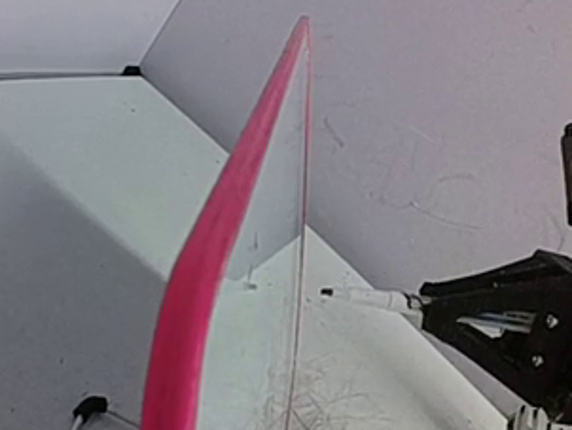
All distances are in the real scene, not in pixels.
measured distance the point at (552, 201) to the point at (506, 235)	7.3 cm
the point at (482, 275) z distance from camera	31.9 cm
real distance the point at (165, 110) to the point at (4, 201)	39.1 cm
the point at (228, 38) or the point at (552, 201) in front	the point at (552, 201)
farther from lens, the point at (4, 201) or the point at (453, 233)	the point at (453, 233)
